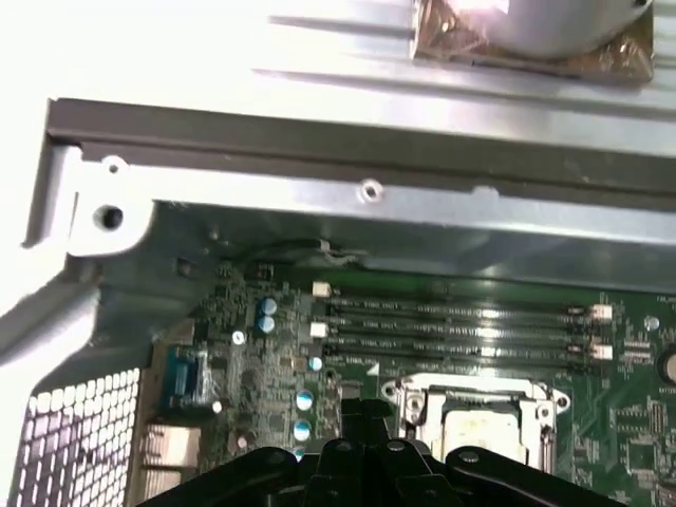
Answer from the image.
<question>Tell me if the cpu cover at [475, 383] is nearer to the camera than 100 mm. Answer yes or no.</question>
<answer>No</answer>
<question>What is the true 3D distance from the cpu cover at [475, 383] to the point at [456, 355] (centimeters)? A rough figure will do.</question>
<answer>Best guess: 2 cm.</answer>
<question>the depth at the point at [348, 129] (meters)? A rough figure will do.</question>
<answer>The camera is 0.08 m from the point at [348, 129].</answer>
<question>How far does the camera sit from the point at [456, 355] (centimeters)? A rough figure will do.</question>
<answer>That's 22 cm.</answer>
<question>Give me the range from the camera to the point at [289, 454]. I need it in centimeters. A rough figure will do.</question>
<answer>It's roughly 11 cm from the lens.</answer>
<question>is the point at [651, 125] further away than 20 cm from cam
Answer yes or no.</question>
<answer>Yes</answer>
